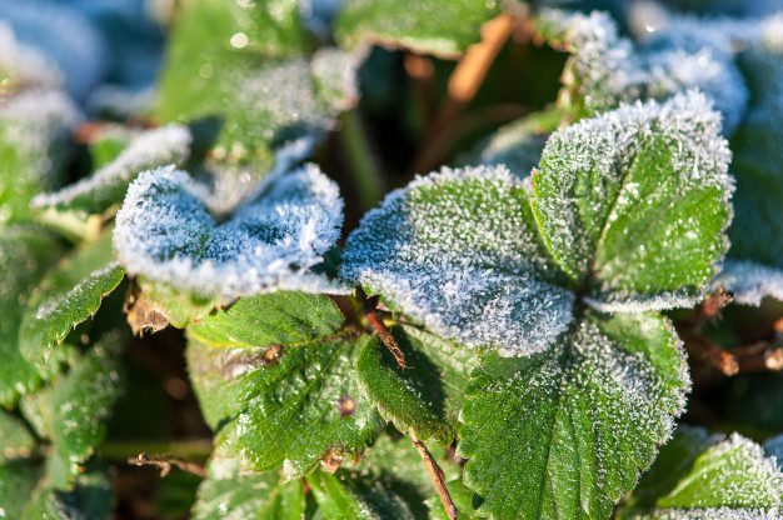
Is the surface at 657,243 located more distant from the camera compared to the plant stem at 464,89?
no
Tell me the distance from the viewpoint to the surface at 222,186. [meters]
0.217 m
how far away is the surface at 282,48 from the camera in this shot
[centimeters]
23.7 cm
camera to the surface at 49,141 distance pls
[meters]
0.232 m
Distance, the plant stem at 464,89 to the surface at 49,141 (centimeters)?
9.0 cm
